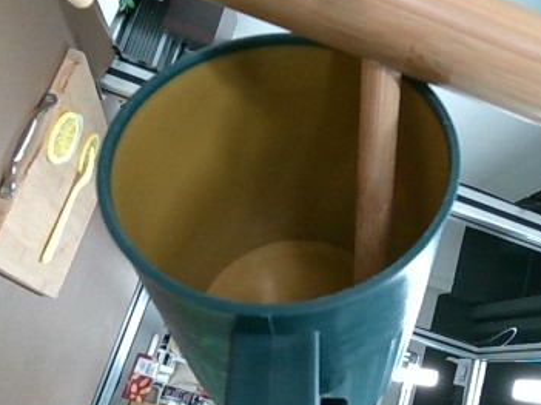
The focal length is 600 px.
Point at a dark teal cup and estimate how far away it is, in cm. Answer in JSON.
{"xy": [230, 160], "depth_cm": 17.1}
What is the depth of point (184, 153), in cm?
15.8
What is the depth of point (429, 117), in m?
0.145
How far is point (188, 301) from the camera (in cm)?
10.9
